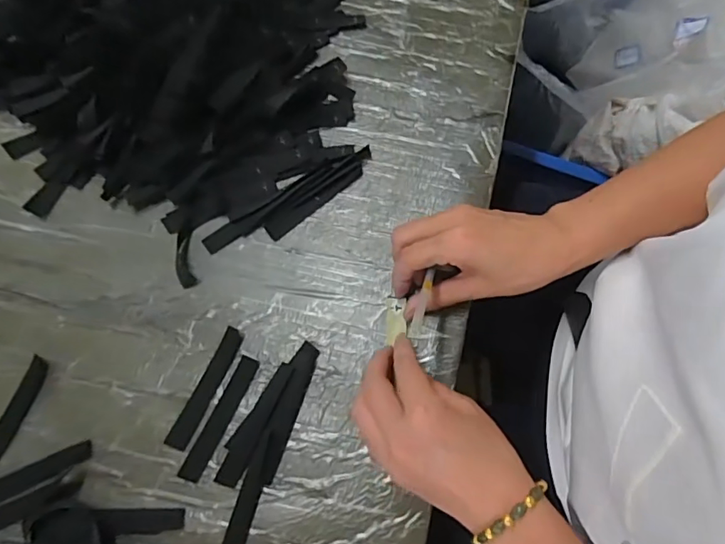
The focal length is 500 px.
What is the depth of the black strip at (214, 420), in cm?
36.2
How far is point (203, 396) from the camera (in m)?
0.366
